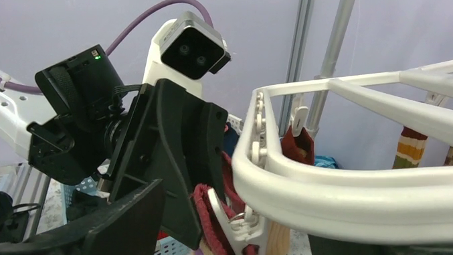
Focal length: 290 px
How far does the small white clip at <245, 228> lie from the point of view of this shot?
Options: 27.3 cm | 4.9 cm | 8.7 cm | 15.5 cm
15.5 cm
How far should you strafe to line up with the small white clip at <245, 228>?
right by 0.7 cm
